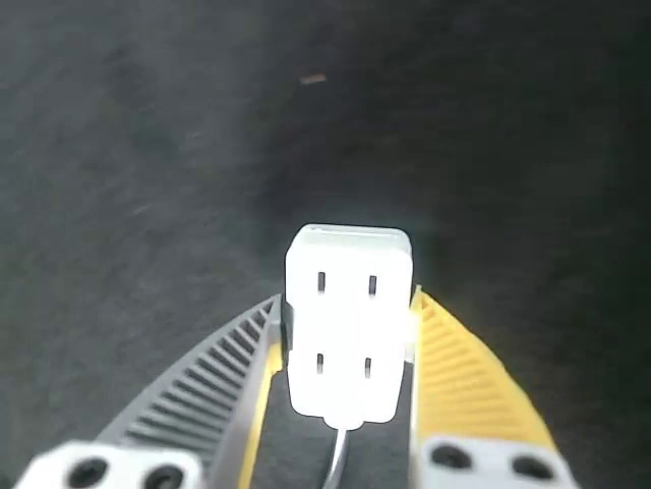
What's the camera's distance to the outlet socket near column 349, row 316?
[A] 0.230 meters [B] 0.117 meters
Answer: [B] 0.117 meters
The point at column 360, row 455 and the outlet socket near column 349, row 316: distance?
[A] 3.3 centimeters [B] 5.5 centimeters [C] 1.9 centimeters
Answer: [B] 5.5 centimeters
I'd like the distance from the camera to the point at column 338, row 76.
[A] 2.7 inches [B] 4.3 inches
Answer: [B] 4.3 inches
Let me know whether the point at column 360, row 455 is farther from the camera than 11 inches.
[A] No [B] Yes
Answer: [A] No
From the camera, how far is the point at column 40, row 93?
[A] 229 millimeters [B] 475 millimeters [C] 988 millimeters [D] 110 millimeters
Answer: [D] 110 millimeters
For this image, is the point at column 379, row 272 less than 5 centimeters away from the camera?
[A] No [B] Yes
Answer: [A] No
